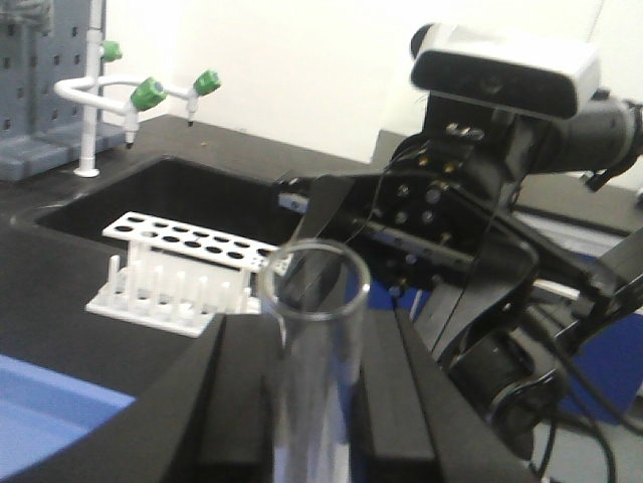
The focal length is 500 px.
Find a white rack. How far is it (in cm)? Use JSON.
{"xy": [176, 266], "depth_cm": 61.0}
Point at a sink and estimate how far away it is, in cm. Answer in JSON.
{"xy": [202, 192], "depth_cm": 124.2}
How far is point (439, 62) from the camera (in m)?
0.224
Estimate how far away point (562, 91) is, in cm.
20.5
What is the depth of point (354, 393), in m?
0.092
